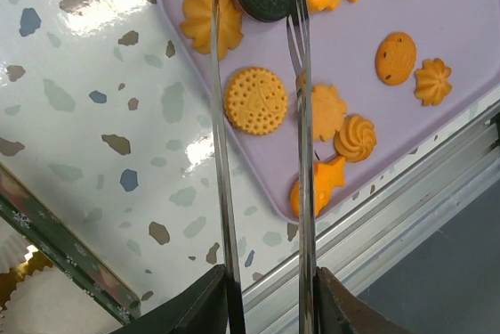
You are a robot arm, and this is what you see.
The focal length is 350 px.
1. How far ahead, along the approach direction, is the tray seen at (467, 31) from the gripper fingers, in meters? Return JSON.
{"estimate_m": 0.268}
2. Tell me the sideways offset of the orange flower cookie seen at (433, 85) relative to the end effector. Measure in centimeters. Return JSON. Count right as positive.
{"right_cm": 14.3}
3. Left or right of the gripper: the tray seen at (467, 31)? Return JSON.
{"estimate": "right"}
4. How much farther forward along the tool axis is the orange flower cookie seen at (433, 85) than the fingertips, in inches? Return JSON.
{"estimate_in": 8.6}
